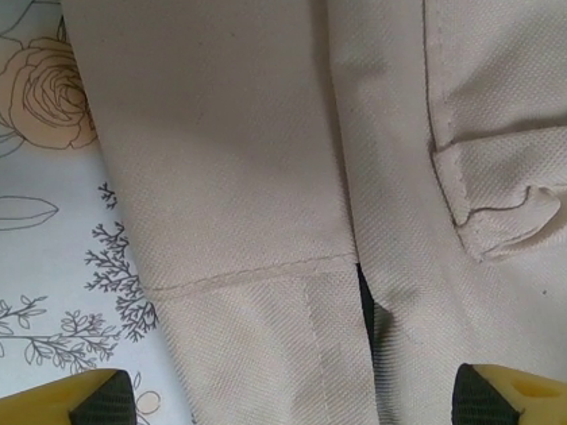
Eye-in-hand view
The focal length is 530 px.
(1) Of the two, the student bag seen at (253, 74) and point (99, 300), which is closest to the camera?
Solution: student bag seen at (253, 74)
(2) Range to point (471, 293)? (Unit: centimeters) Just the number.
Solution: 14.4
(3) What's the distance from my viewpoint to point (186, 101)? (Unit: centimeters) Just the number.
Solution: 11.4
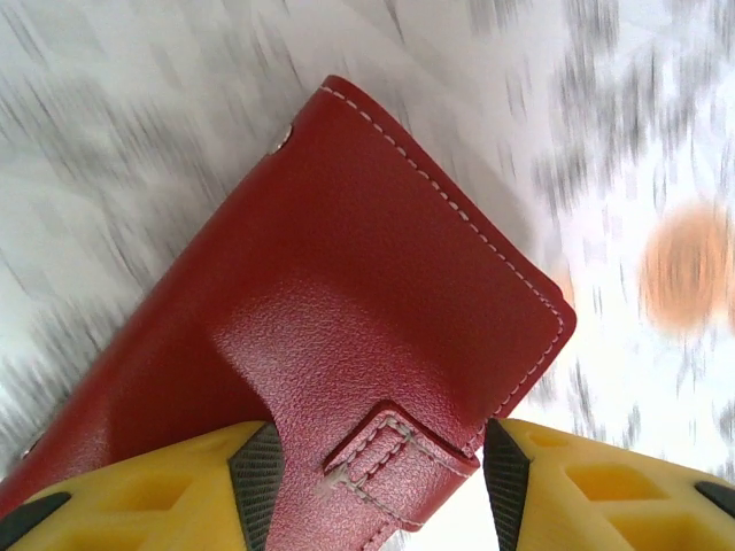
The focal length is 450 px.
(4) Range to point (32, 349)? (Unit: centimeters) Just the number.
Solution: 8.5
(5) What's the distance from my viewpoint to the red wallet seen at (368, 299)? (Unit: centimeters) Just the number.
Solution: 9.2
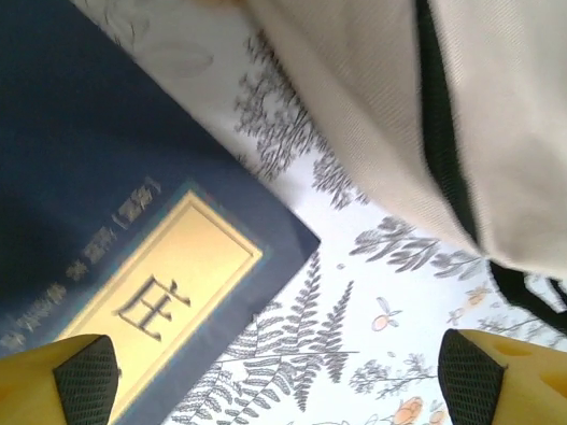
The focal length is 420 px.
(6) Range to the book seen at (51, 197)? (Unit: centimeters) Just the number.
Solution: 10.9
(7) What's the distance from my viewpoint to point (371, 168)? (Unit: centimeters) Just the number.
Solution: 13.3
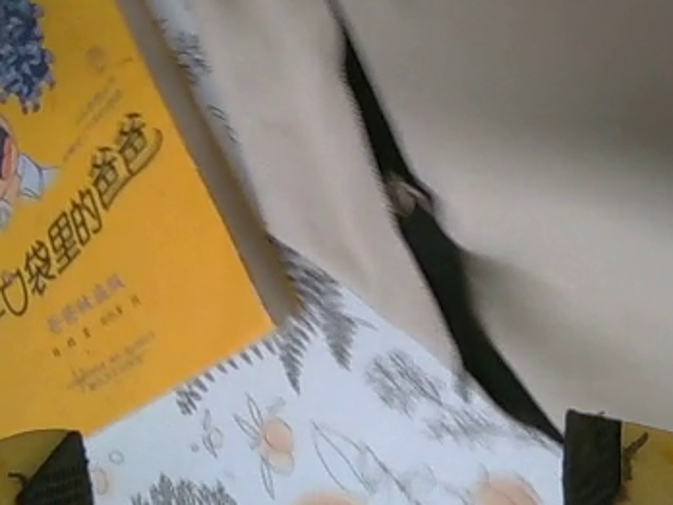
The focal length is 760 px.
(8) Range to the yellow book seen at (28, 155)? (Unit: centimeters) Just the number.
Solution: 25.8
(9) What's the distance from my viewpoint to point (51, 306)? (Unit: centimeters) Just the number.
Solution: 26.2
